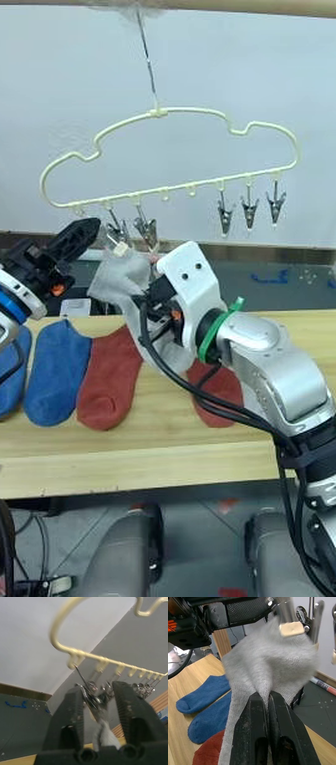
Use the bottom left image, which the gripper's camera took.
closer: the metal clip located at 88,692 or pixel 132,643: metal clip located at 88,692
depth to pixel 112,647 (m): 0.90
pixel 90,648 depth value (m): 1.11
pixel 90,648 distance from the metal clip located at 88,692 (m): 1.03
